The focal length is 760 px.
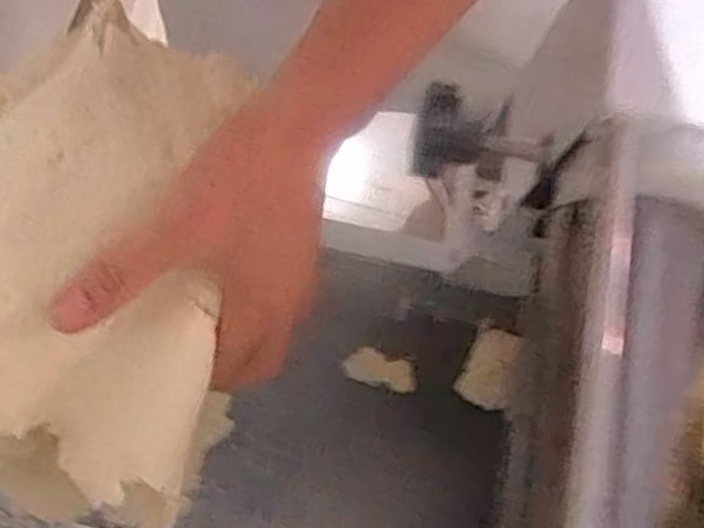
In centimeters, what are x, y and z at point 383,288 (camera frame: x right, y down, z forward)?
(3.0, 2.4, 79.7)

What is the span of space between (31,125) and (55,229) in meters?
0.050

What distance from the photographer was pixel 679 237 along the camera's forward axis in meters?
0.451

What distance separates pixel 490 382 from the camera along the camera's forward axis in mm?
761

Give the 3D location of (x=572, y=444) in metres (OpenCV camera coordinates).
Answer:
(0.120, 0.098, 0.434)

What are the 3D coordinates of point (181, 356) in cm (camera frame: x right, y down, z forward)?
(-8.0, 4.3, 34.8)

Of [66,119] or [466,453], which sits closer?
[66,119]

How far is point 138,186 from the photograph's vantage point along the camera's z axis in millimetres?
343

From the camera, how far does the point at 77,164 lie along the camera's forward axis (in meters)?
0.334

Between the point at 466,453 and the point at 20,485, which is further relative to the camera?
the point at 466,453

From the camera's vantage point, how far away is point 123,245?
1.093ft

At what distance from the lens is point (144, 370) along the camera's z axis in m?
0.346

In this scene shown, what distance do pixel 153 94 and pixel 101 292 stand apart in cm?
10.3

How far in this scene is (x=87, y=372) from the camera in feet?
1.125

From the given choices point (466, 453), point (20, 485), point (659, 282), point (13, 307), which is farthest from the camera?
point (466, 453)

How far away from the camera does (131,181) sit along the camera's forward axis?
13.48 inches

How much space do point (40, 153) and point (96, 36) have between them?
67mm

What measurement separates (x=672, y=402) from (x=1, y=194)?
362 mm

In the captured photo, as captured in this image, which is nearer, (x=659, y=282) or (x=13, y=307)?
(x=13, y=307)

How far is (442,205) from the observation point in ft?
2.300

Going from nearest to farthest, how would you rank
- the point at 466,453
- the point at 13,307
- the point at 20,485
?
the point at 13,307, the point at 20,485, the point at 466,453

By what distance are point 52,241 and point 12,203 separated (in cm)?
2.4

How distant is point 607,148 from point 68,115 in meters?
0.272
